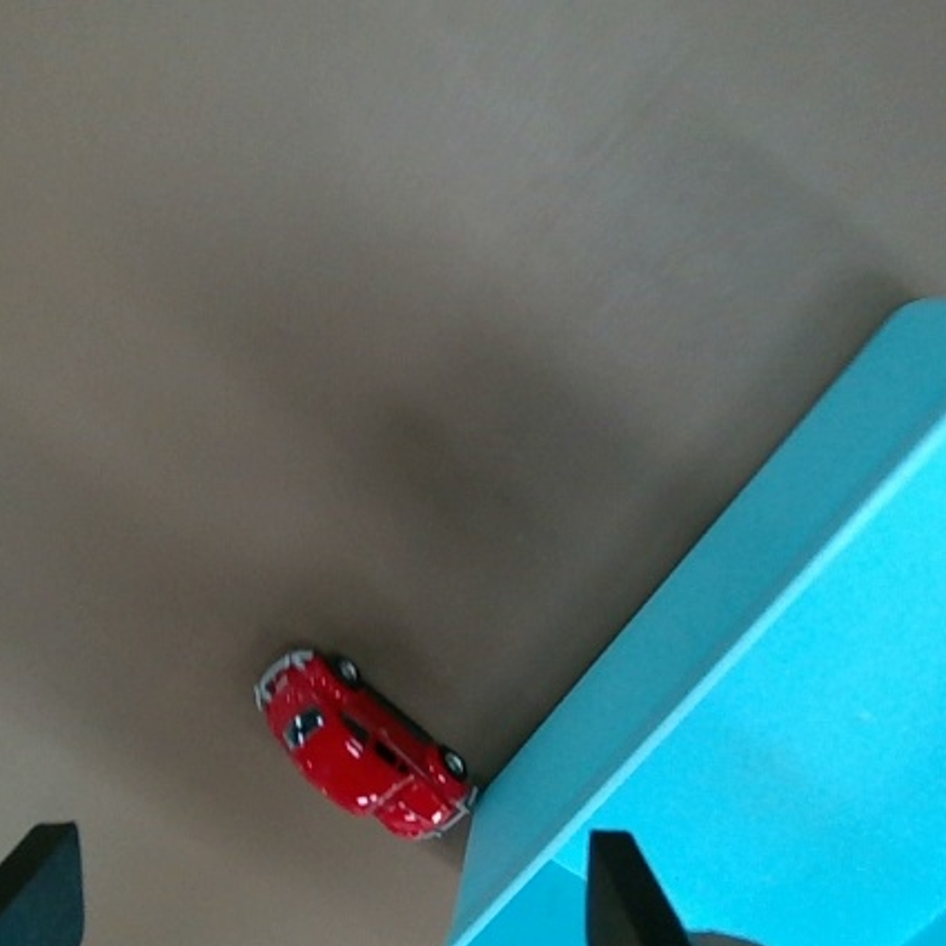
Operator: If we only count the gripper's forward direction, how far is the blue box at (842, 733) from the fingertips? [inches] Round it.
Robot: 9 in
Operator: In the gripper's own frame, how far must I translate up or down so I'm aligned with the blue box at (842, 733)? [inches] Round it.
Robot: down by 2 in
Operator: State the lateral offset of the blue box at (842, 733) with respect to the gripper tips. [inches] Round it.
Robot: right by 8 in
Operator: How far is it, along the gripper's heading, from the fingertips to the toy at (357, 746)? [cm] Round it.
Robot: 21 cm
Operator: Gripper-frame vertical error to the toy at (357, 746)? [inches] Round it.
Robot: down by 2 in
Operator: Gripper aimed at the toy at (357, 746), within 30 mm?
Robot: no
